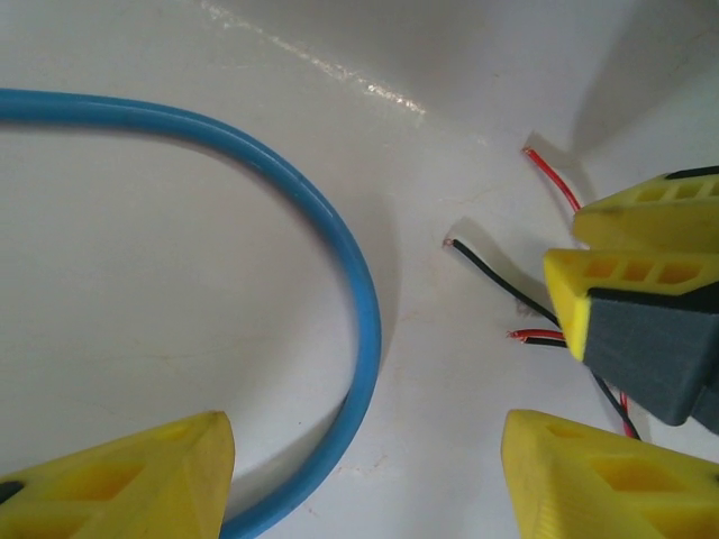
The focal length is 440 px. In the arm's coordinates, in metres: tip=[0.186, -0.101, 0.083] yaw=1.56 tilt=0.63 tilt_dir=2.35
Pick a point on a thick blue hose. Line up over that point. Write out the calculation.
Thick blue hose: at (360, 292)
Spot straight below the gripper: (278, 367)
Offset right in the picture ≈ 0.030 m
Offset up in the picture ≈ 0.025 m
Picture right, in the arm's axes = (cos(yaw), sin(yaw)) = (cos(1.56), sin(1.56)) = (0.011, 1.000)
Picture up, in the arm's axes = (-sin(yaw), cos(yaw)) = (-1.000, 0.011)
Move = offset right × picture right + offset up × picture up = 0.030 × (0.011, 1.000) + 0.025 × (-1.000, 0.011) = (-0.025, 0.030) m
New position = tip + move = (0.186, -0.101) + (-0.025, 0.030) = (0.161, -0.071) m
Length of the move = √((-0.025)² + 0.030²) = 0.039 m
Lined up already (within 0.02 m)? 0.039 ≥ 0.02, so no
